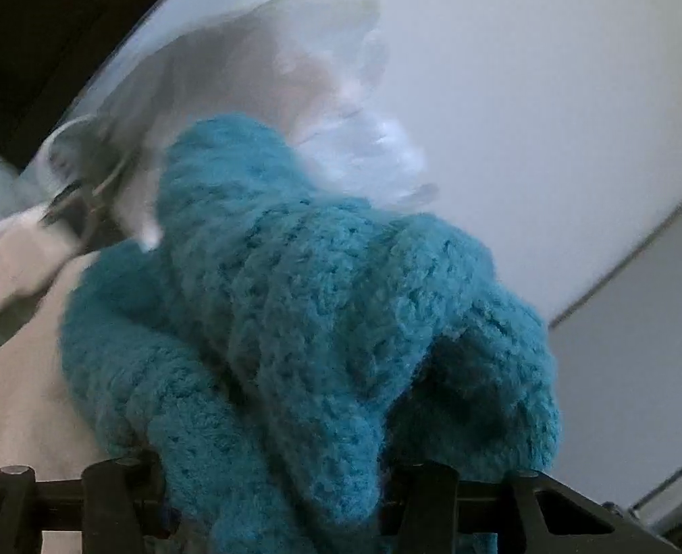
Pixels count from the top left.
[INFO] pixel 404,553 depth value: 6.9 centimeters
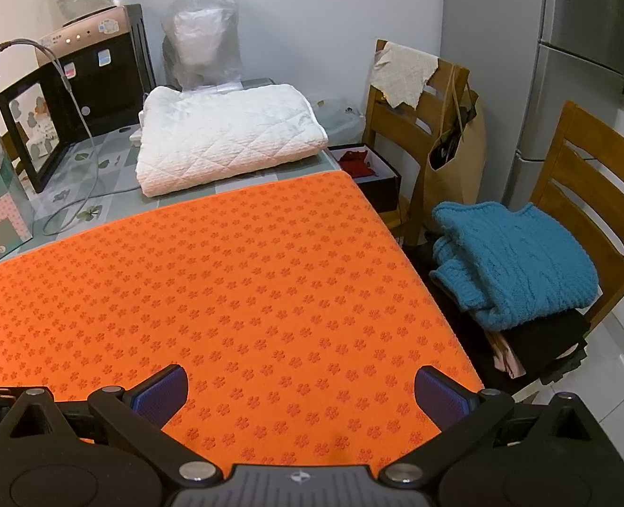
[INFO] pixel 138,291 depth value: 39.0 centimeters
